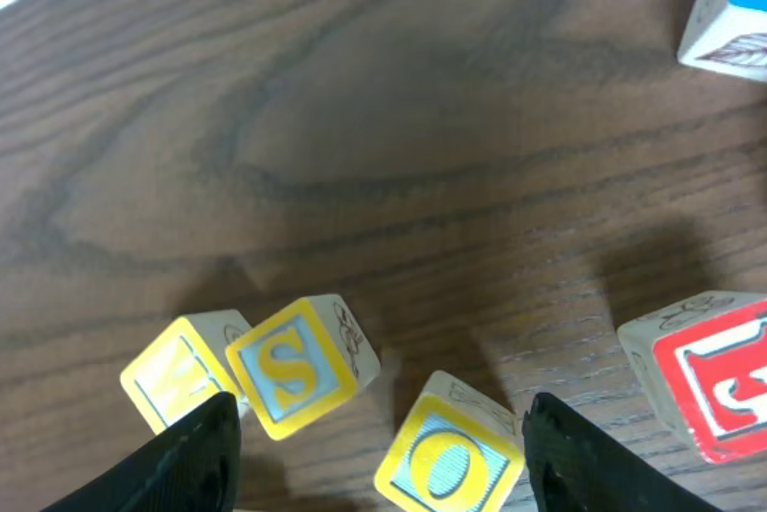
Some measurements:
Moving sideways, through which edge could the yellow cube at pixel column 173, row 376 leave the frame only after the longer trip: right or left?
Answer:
right
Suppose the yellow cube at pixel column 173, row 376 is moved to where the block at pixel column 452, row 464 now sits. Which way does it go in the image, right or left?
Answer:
right
